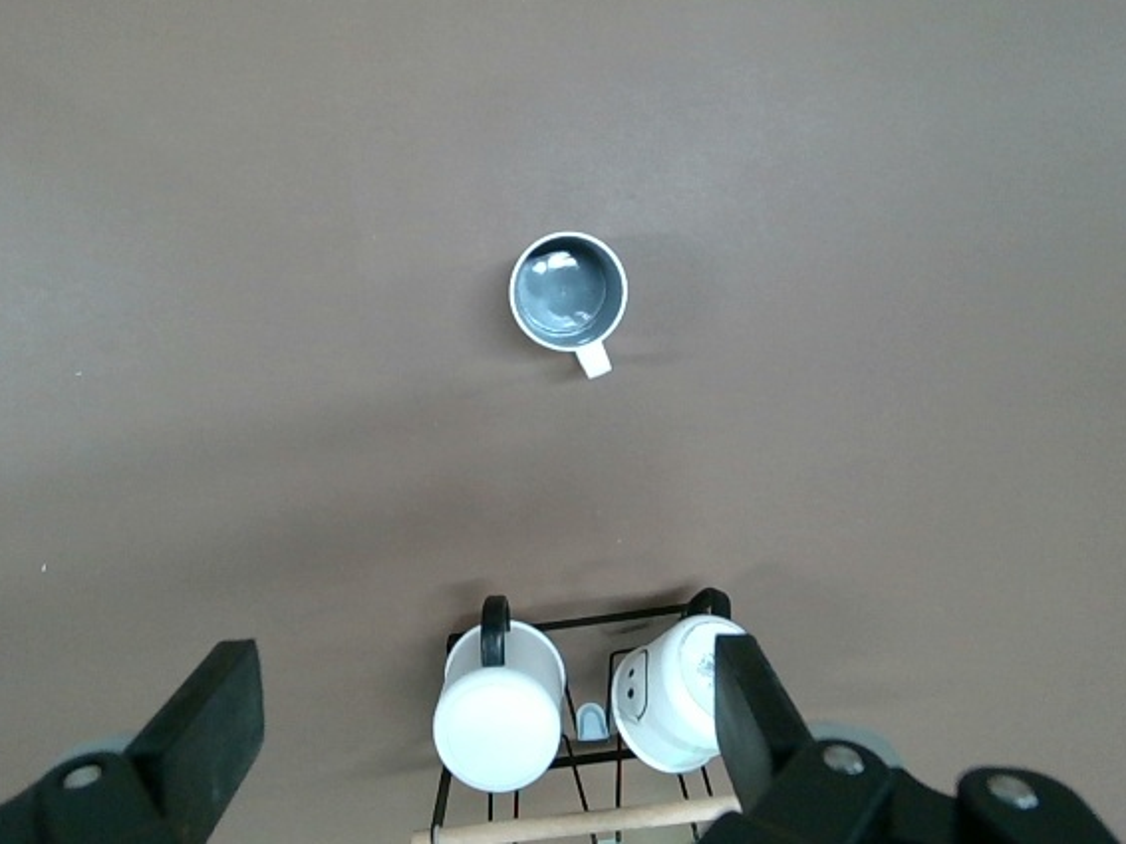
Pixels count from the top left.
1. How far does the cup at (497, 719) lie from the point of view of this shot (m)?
It's about 0.509 m away.
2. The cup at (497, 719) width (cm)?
That'd be about 7.8 cm.
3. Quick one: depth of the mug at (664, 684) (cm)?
50.7 cm, roughly.
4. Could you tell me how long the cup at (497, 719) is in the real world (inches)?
Roughly 4.7 in at its longest.
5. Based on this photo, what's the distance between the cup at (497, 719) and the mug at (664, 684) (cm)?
Looks like 11.3 cm.
